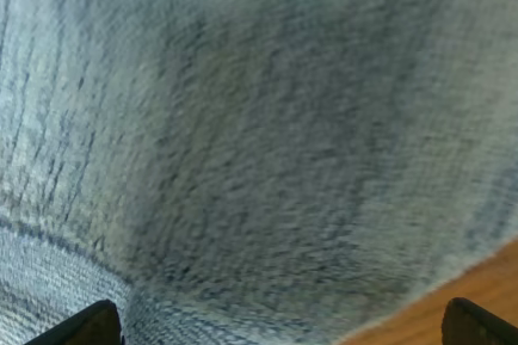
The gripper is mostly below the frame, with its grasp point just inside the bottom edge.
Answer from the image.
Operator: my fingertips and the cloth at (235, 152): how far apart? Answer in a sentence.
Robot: The gap between the jaw tips and the cloth at (235, 152) is about 2.0 in.
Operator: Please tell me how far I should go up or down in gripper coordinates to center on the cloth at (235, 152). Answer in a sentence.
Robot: The gripper's vertical error to the cloth at (235, 152), expressed in its own frame, is 1.3 in up.
